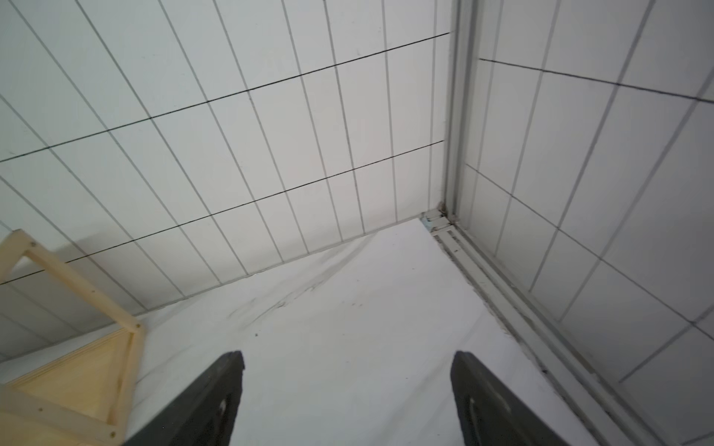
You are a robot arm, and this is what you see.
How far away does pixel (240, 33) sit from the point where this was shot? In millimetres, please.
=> Around 325 millimetres.
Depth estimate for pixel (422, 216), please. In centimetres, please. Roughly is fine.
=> Around 54 centimetres.
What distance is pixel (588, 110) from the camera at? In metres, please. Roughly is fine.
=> Around 0.27 metres.
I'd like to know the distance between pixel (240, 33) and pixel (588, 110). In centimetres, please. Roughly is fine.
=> Around 42 centimetres.
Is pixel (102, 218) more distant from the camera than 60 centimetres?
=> Nope.
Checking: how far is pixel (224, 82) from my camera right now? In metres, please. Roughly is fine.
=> Around 0.35 metres.
